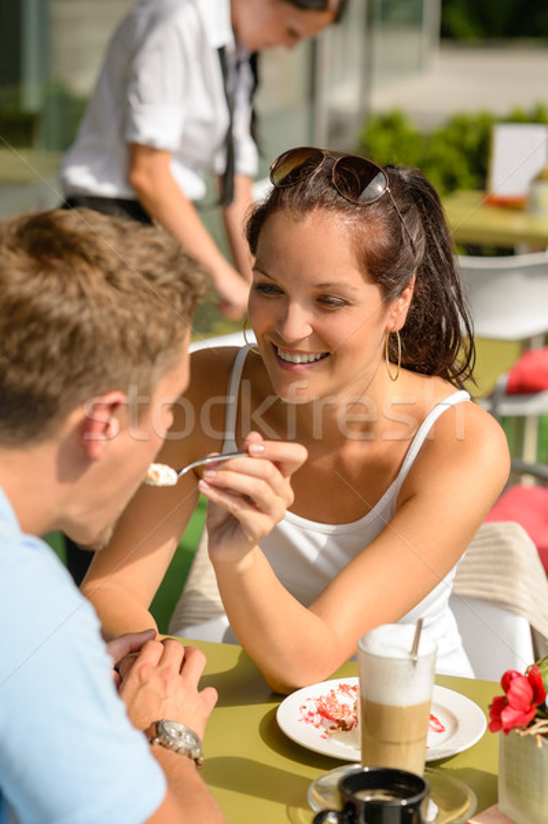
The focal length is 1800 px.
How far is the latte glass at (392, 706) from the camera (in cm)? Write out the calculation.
Edges: (420, 619), (420, 775)
Physical span ≈ 15.1 cm
Span in pixels = 775 - 619 = 156 px
Distance from the camera = focal length × physical span / span in pixels = 1800 × 15.1 / 156 = 174.2 cm
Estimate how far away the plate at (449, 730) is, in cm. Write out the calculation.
Edges: (275, 718), (487, 720)
Physical span ≈ 22.3 cm
Span in pixels = √((487 - 275)² + (720 - 718)²) = 212 px
Distance from the camera = focal length × physical span / span in pixels = 1800 × 22.3 / 212 = 189.3 cm
